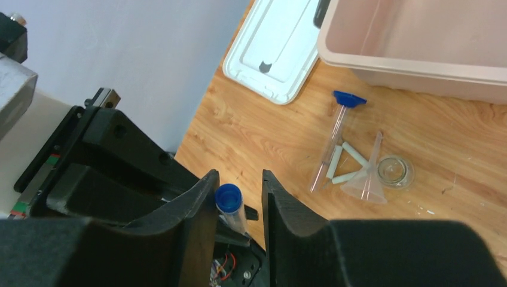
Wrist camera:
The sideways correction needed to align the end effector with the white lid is 5.5 cm right.
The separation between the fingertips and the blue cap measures 2.3 cm.
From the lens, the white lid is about 53.5 cm away.
